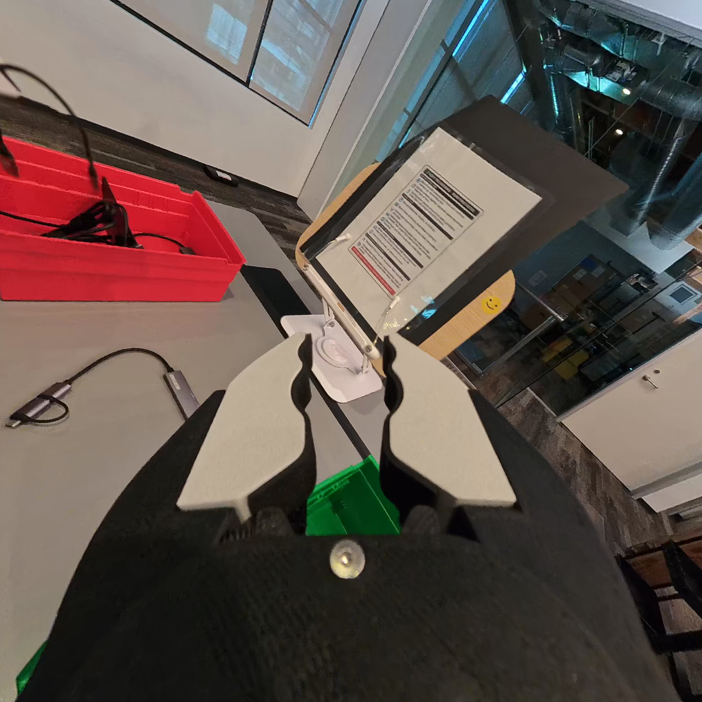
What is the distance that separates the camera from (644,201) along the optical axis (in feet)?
15.444

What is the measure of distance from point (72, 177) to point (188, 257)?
0.726 ft

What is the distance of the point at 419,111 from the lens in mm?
3779

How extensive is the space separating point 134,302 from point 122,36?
8.860 ft

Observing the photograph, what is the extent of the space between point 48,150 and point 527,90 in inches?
253.95

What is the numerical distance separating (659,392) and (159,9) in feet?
16.861

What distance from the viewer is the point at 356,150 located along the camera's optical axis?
10.756ft

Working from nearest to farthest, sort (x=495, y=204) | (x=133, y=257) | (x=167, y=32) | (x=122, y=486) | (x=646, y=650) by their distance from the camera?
(x=646, y=650) < (x=122, y=486) < (x=133, y=257) < (x=495, y=204) < (x=167, y=32)

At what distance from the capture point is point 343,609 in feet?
0.146

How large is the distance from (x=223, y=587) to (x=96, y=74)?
3155 millimetres

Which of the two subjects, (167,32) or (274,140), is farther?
(274,140)

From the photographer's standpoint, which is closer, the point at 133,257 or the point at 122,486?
the point at 122,486

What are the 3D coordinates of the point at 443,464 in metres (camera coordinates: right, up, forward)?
(0.022, -0.027, 0.071)

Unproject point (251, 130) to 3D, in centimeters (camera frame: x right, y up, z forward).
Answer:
(-92.5, 205.7, 276.7)

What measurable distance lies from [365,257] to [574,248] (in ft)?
19.442

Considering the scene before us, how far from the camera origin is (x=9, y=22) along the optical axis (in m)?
1.646

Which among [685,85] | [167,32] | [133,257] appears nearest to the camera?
[133,257]

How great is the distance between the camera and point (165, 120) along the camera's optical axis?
2.348 meters

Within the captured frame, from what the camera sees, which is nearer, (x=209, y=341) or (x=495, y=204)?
(x=495, y=204)

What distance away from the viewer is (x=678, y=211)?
4.371 metres

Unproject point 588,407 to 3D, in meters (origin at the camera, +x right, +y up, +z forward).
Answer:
(2.611, -0.623, 3.256)

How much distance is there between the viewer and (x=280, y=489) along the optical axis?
68 mm

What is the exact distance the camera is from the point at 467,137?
0.477 m
